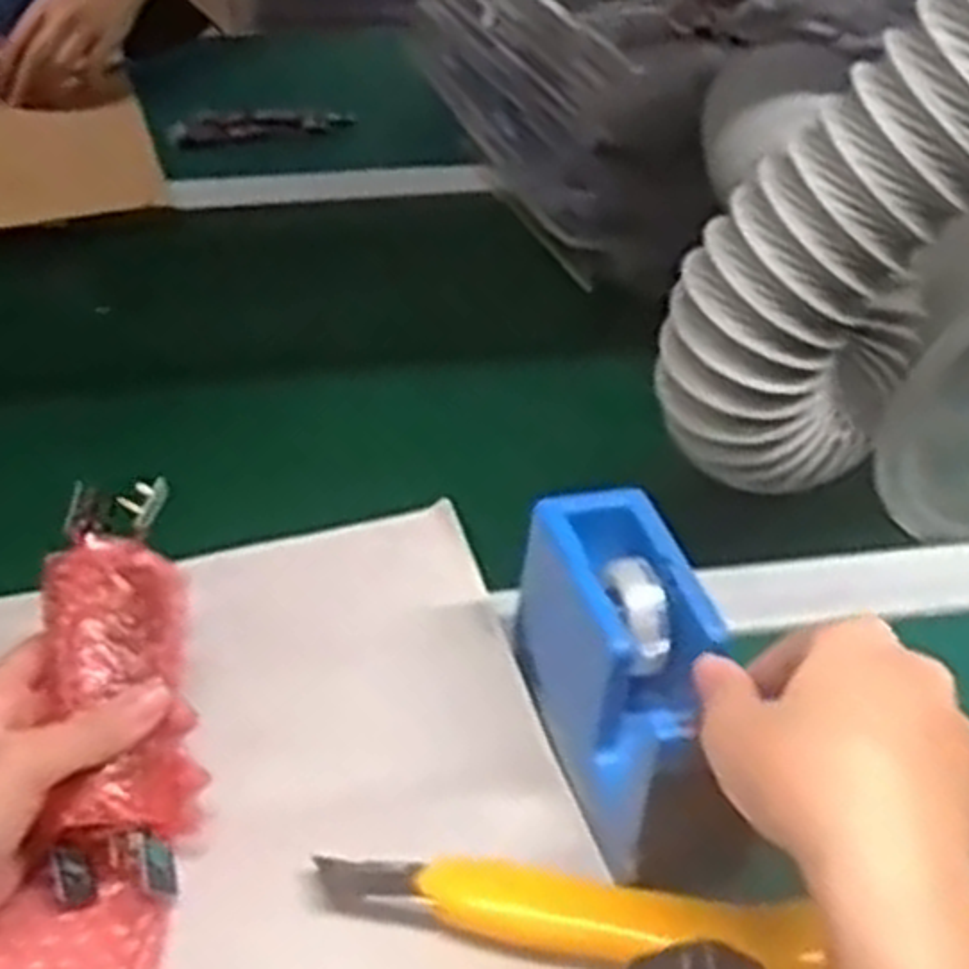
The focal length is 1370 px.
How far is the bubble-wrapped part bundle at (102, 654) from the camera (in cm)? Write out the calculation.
Edges: (158, 476), (147, 894)
Real size ≈ 14.5 cm
Size in the image = √((158 - 147)² + (894 - 476)²) = 418 px
Distance = focal length · real size / size in the image = 1370 · 14.5 / 418 = 47.5 cm
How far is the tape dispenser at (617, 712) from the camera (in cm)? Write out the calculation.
Edges: (610, 489), (649, 886)
Real size ≈ 14.7 cm
Size in the image = √((649 - 610)² + (886 - 489)²) = 399 px
Distance = focal length · real size / size in the image = 1370 · 14.7 / 399 = 50.5 cm
